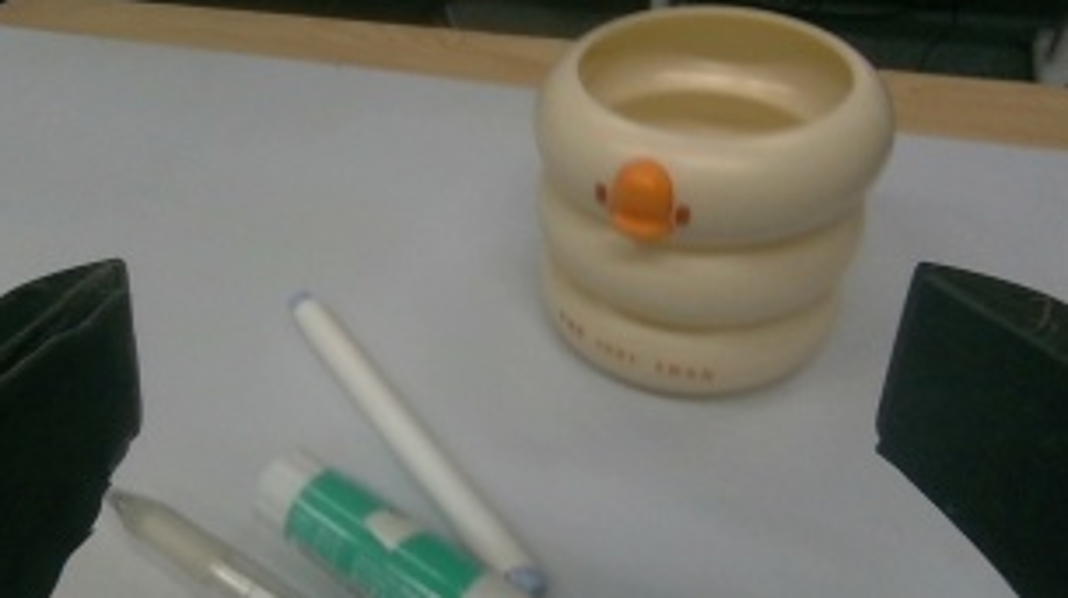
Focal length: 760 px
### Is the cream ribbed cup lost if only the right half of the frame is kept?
no

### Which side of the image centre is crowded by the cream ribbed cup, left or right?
right

